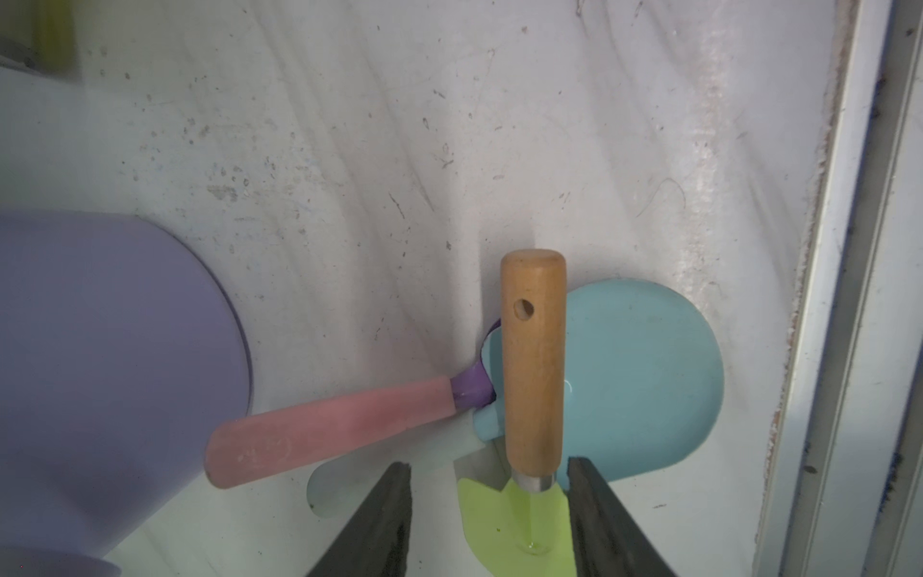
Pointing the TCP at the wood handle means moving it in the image up.
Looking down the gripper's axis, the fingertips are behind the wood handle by 2.4 centimetres.
